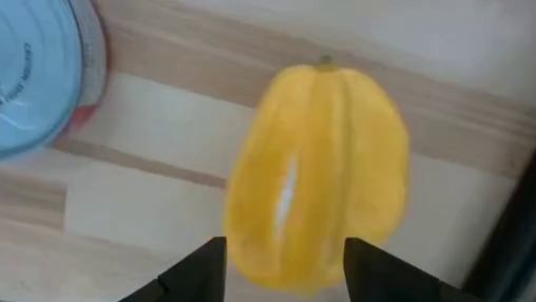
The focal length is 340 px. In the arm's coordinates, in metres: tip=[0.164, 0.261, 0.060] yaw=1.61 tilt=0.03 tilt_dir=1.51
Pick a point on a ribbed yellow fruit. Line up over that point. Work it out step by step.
Ribbed yellow fruit: at (318, 184)
Spot straight below the gripper: (281, 227)
Error right in the image ≈ 0.013 m
Error up in the image ≈ 0.017 m
Image right, in the arm's axes = (cos(yaw), sin(yaw)) = (cos(1.61), sin(1.61)) = (-0.039, 0.999)
Image up, in the arm's axes = (-sin(yaw), cos(yaw)) = (-0.999, -0.039)
Move = error right × image right + error up × image up = 0.013 × (-0.039, 0.999) + 0.017 × (-0.999, -0.039) = (-0.017, 0.012) m
Target = tip + move = (0.164, 0.261) + (-0.017, 0.012) = (0.147, 0.273) m
Length of the move = √((-0.017)² + 0.012²) = 0.021 m
Already lined up (within 0.02 m)? 0.021 ≥ 0.02, so no
